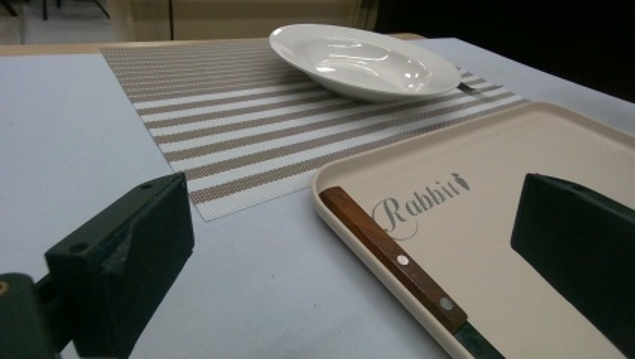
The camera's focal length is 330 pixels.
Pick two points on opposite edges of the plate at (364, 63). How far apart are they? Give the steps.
Actual size ≈ 19.2 cm
Opposite edges: (271, 47), (457, 84)
Apparent size = √((457 − 271)² + (84 − 47)²) = 190 px
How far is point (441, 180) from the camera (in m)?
0.24
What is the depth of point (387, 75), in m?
0.40
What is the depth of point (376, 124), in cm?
30.6
